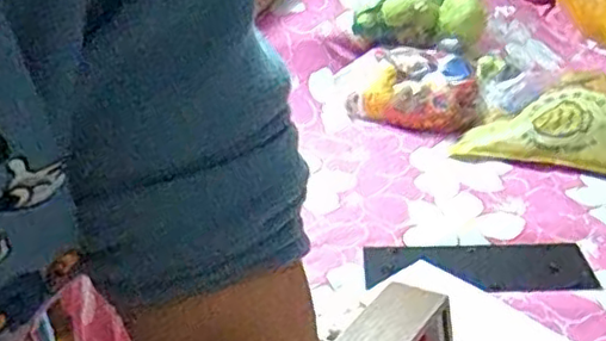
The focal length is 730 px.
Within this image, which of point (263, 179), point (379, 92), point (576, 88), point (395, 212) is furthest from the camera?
point (379, 92)

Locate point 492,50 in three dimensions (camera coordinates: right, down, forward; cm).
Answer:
(46.4, -29.4, 178.4)

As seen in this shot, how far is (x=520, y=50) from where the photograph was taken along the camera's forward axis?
1.839 metres

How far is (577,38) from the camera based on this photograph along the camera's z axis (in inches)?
82.23

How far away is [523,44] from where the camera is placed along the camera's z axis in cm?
189.9

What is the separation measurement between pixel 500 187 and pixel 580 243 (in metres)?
0.221

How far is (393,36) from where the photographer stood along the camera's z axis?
1.828 metres

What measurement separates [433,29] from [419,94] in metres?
0.267

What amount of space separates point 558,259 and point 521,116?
0.417m

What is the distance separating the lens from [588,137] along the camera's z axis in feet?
4.553

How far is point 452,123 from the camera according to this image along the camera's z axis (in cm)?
157.7

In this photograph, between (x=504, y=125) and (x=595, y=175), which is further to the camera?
(x=504, y=125)

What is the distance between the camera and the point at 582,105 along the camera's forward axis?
1.445 meters

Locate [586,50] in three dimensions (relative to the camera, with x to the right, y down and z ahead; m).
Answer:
(0.795, -0.336, 2.029)

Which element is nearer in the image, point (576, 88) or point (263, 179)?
point (263, 179)

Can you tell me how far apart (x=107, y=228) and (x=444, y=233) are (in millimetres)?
1025

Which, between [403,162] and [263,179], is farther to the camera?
[403,162]

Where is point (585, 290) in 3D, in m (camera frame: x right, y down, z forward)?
(0.421, 0.179, 1.071)

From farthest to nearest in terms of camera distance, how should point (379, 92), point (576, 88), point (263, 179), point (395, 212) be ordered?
point (379, 92)
point (576, 88)
point (395, 212)
point (263, 179)

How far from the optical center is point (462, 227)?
1.270 m

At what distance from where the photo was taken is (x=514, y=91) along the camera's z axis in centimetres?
161.3

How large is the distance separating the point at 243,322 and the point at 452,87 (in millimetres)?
1355

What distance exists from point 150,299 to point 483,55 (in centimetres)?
156.5
